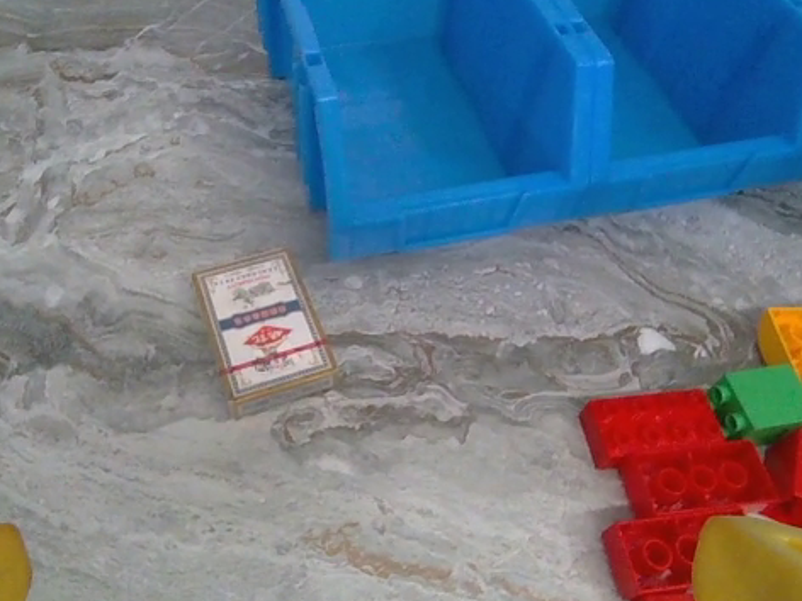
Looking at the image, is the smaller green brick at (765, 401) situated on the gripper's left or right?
I'm going with right.
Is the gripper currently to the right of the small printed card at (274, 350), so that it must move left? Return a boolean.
True
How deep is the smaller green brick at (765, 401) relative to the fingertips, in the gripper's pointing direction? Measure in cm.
Around 21.4 cm to go.
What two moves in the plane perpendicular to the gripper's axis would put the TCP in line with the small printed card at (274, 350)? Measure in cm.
Aligning the claw with the small printed card at (274, 350) in the tool frame takes 4.3 cm left and 10.2 cm down.
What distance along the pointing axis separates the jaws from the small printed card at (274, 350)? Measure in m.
Something like 0.242 m.
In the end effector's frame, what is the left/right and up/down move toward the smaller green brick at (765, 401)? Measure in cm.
Move the gripper 20.7 cm right and 11.5 cm down.
